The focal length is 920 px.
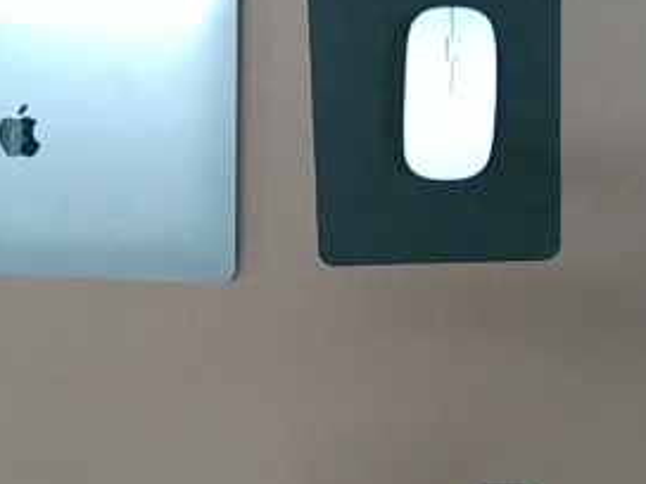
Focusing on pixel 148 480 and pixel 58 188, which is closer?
pixel 58 188

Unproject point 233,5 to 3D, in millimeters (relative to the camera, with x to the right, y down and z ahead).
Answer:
(-59, -156, 597)

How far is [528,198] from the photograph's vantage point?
24.93 inches

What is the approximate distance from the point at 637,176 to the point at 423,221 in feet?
0.477

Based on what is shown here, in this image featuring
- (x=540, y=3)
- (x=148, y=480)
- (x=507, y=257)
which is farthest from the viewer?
(x=148, y=480)

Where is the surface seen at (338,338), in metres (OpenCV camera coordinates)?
(0.010, 0.067, 0.661)

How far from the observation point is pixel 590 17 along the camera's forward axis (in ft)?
1.984

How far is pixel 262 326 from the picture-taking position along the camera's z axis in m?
0.661

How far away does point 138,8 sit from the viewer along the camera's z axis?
600 mm

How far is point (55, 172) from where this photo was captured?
62.9 centimetres

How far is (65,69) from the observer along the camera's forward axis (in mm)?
611

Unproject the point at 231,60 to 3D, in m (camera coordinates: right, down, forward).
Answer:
(-0.061, -0.121, 0.606)

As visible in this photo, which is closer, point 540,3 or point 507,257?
point 540,3

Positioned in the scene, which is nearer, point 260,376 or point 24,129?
point 24,129

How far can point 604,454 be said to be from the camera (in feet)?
2.221

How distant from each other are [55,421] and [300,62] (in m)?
0.321

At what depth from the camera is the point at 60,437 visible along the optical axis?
0.685 meters

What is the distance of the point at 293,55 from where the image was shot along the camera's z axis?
0.615 m

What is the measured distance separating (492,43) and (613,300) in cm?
19.8

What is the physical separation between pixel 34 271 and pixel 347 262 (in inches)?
8.78

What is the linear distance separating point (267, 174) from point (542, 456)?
0.283 metres

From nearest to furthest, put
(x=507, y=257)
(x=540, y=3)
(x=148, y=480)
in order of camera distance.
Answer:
1. (x=540, y=3)
2. (x=507, y=257)
3. (x=148, y=480)

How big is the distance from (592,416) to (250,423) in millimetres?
243
